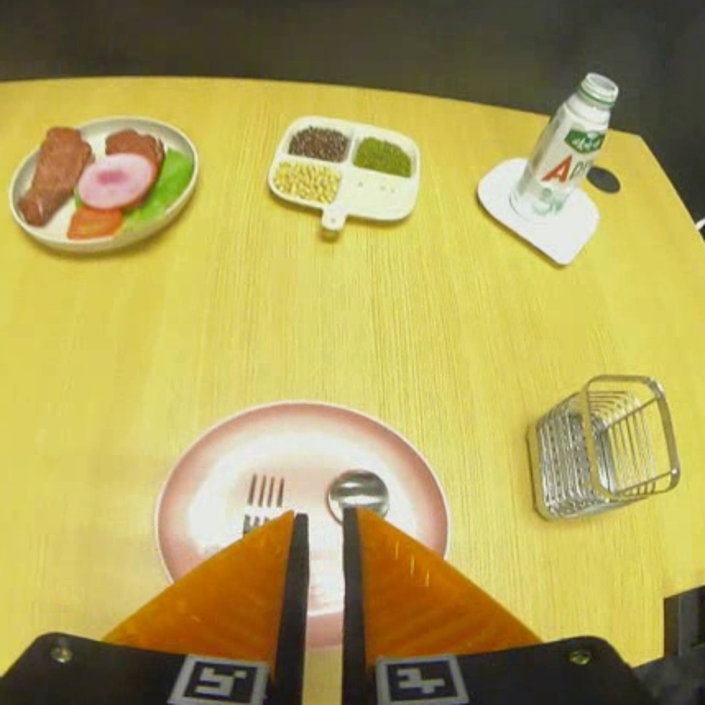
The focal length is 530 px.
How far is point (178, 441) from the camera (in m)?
0.366
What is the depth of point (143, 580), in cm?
29.5
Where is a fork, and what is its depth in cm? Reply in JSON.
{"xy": [268, 487], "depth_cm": 34.7}
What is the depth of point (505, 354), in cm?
46.1
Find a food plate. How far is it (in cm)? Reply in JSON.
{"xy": [370, 196], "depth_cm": 53.2}
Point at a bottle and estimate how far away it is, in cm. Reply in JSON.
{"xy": [567, 147], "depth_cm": 48.4}
